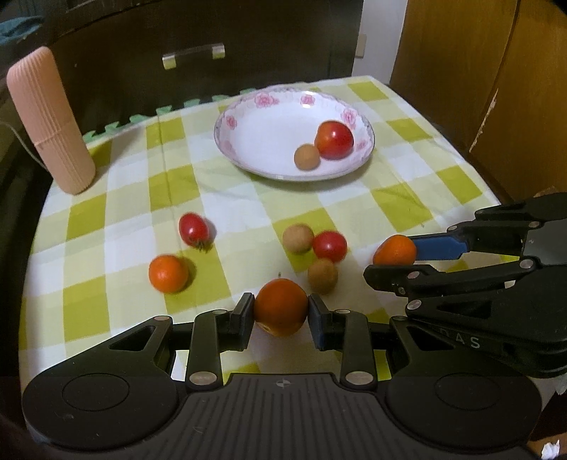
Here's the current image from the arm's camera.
Is the round tomato located at (330, 246) or is the wooden door located at (461, 71) the farther one from the camera?
Answer: Of the round tomato located at (330, 246) and the wooden door located at (461, 71), the more remote from the camera is the wooden door.
What's the actual width across the small tomato located at (193, 228)?
Answer: The breadth of the small tomato located at (193, 228) is about 0.025 m.
Compare the depth of the orange located at (281, 306) and the small tomato located at (193, 228). Which is farther?
Answer: Of the orange located at (281, 306) and the small tomato located at (193, 228), the more remote from the camera is the small tomato.
